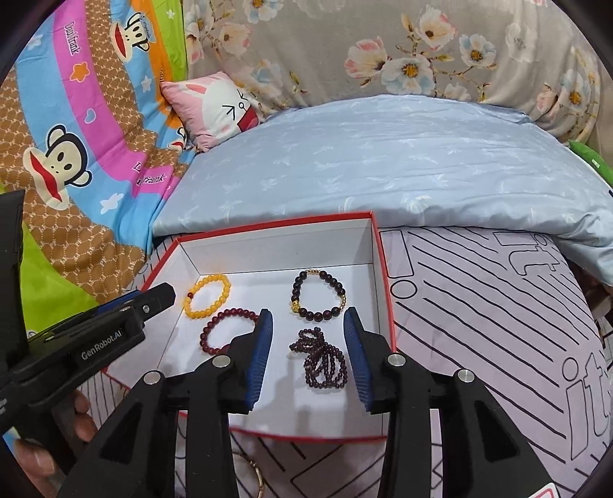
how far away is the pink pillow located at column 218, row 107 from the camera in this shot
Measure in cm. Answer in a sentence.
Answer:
The depth at the pink pillow located at column 218, row 107 is 71.6 cm.
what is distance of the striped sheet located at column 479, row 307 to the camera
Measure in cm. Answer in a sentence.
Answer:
Looking through the camera, the striped sheet located at column 479, row 307 is about 17.7 cm away.
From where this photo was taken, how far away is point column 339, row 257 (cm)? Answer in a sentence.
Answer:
From where the picture was taken, point column 339, row 257 is about 25.0 cm away.
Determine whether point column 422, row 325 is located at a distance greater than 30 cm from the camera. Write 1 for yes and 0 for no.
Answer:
0
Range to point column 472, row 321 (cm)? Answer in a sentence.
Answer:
Seen from the camera, point column 472, row 321 lies at a depth of 17.0 cm.
